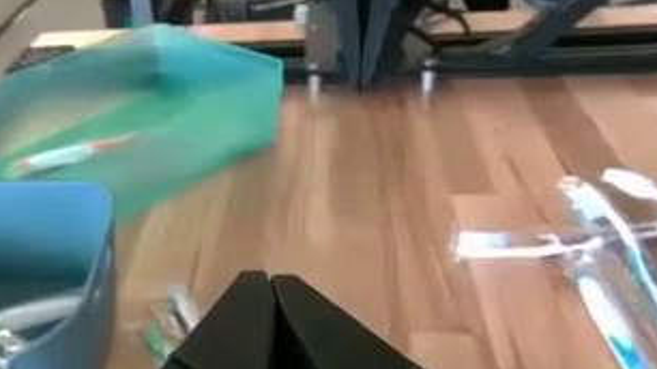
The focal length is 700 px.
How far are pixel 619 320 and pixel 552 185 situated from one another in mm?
153

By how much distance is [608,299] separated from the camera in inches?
16.77

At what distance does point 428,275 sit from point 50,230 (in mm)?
239

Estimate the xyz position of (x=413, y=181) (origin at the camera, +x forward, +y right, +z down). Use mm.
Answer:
(552, 62, -2)

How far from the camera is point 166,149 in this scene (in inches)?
20.27

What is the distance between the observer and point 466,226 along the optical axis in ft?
1.65

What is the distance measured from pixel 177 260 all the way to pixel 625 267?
10.98 inches

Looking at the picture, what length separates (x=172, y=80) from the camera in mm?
685

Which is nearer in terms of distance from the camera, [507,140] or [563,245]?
[563,245]

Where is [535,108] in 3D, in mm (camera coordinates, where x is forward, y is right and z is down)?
(652, 178, -67)

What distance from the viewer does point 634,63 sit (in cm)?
70.8

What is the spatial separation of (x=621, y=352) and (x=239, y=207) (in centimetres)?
26.2

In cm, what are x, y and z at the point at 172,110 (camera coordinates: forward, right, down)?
(66.0, -15.1, -7.2)

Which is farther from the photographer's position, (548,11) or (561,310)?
(548,11)

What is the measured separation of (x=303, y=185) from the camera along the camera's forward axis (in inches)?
21.50

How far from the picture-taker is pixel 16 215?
40.6 centimetres

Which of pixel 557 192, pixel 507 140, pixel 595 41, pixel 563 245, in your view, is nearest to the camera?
pixel 563 245

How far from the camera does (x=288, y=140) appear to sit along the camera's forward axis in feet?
1.99

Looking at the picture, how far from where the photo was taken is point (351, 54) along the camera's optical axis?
0.33 m

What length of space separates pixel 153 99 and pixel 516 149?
0.34 m

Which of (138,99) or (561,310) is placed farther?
(138,99)

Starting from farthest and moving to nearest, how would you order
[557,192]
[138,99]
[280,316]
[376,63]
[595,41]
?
1. [595,41]
2. [138,99]
3. [557,192]
4. [376,63]
5. [280,316]

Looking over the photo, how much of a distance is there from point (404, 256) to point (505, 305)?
7.2cm
